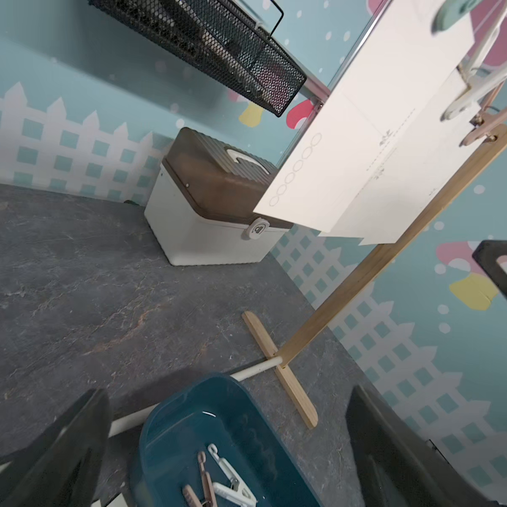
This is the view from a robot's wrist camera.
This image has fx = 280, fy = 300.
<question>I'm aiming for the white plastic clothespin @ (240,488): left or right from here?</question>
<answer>right</answer>
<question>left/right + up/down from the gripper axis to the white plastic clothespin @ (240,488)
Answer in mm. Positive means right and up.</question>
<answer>(17, -306)</answer>
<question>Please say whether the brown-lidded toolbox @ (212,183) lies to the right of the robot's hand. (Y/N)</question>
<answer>N.</answer>
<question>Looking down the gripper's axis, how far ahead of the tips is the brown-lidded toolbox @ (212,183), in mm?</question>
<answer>428</answer>
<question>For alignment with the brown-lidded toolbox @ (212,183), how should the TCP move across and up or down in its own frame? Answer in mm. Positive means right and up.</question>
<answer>(-23, -45)</answer>
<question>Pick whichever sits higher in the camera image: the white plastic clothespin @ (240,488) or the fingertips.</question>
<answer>The fingertips.</answer>
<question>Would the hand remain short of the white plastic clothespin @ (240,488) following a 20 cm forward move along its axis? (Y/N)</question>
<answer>N.</answer>
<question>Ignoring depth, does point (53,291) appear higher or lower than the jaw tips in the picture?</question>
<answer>Higher.</answer>
